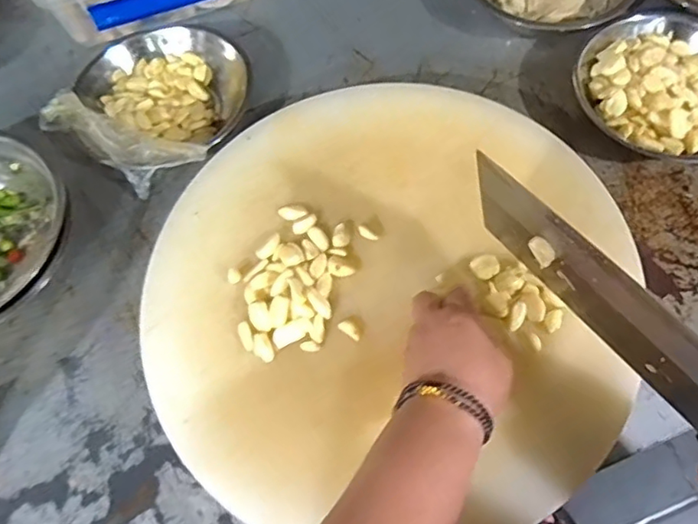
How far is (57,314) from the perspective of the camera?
22.06 inches

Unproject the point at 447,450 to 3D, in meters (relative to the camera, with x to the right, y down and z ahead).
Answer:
(0.058, 0.108, 0.336)

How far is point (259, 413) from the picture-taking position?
45.2 centimetres

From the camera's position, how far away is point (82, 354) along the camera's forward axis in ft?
1.780

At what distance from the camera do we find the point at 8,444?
518 mm

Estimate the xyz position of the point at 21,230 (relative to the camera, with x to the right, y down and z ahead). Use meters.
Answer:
(-0.326, -0.034, 0.591)

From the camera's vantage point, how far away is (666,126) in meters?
0.535

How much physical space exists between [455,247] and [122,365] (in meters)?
0.316

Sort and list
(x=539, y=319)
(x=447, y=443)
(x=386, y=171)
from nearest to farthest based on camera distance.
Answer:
(x=447, y=443) < (x=539, y=319) < (x=386, y=171)

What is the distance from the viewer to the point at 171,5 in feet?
2.200

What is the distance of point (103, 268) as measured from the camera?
1.876ft

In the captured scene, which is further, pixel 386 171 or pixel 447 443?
pixel 386 171

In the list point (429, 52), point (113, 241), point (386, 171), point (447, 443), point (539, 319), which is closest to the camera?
point (447, 443)

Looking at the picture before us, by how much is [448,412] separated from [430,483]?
1.73 inches

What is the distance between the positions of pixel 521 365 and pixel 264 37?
487 mm

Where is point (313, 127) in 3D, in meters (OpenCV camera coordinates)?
(-0.034, -0.133, 0.555)

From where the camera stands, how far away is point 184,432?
1.479ft

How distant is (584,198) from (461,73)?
0.230m

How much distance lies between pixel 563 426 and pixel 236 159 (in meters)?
0.373

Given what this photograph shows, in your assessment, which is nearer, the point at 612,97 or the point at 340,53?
the point at 612,97

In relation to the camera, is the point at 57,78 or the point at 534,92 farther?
the point at 57,78

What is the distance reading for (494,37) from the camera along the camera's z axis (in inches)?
25.41

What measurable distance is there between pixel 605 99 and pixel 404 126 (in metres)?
0.213
